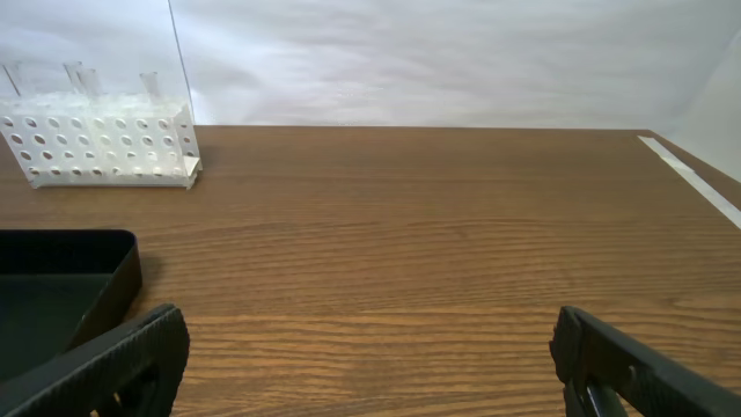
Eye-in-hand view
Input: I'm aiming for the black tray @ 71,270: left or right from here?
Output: I'm going with left.
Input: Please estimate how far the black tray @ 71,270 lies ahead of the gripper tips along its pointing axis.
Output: Around 15.9 cm forward.
